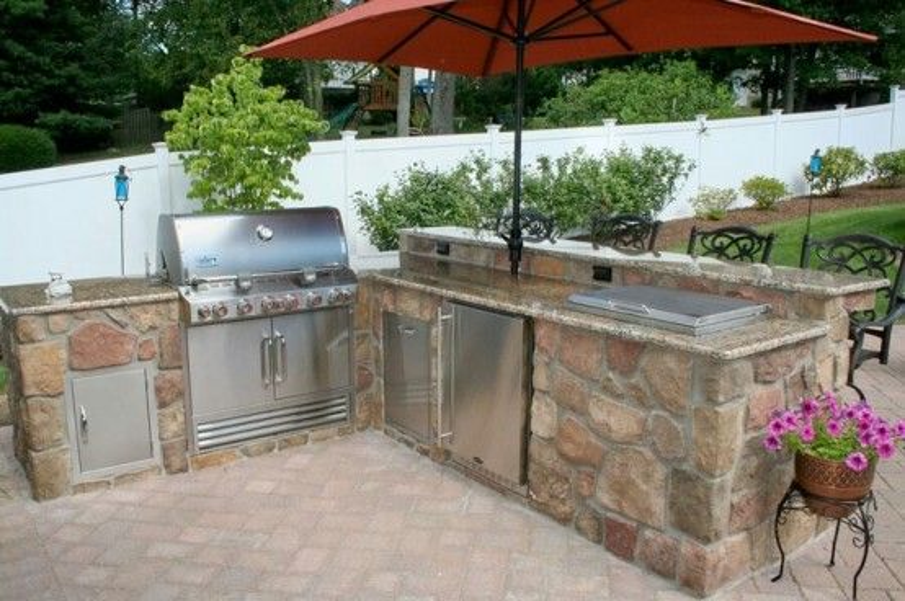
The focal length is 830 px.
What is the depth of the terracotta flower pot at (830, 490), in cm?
279.7
